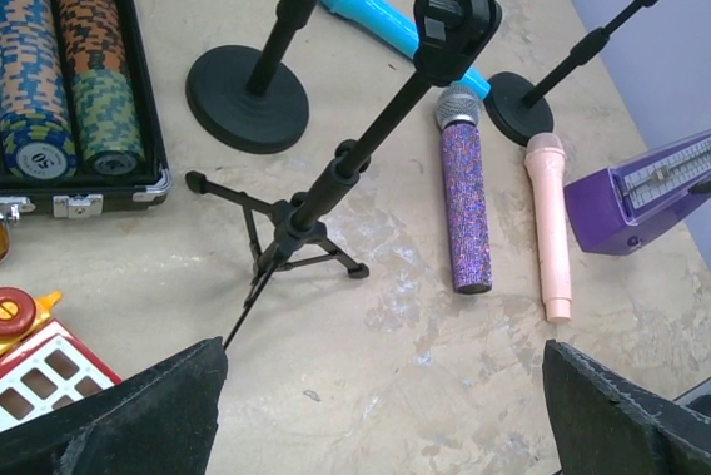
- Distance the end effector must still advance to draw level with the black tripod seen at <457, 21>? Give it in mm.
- 125 mm
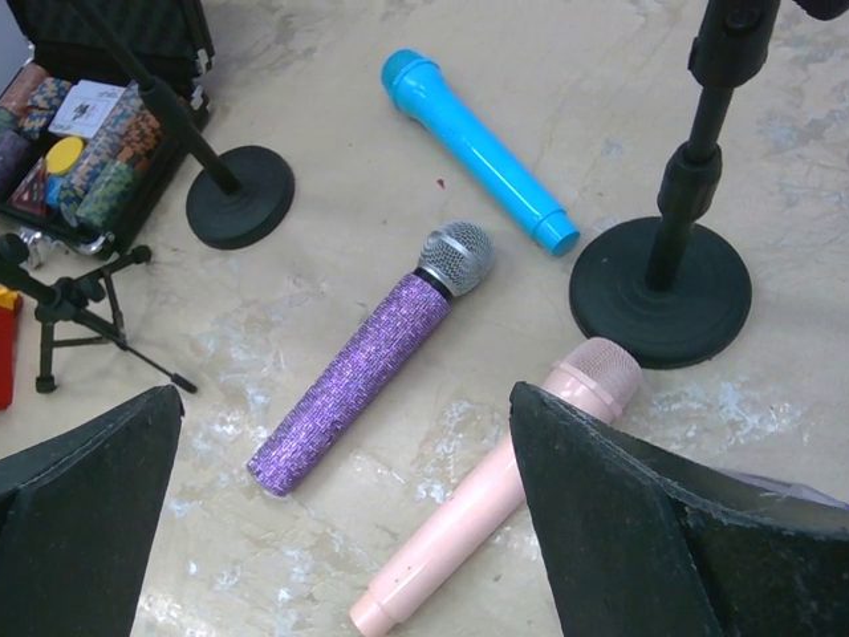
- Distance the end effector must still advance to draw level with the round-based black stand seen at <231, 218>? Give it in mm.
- 351 mm
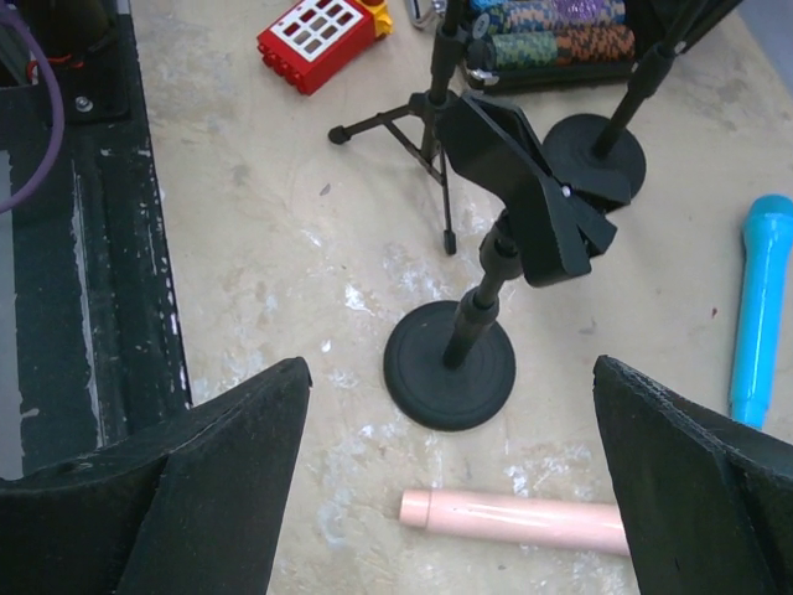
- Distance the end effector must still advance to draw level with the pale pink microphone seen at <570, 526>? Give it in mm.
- 67 mm
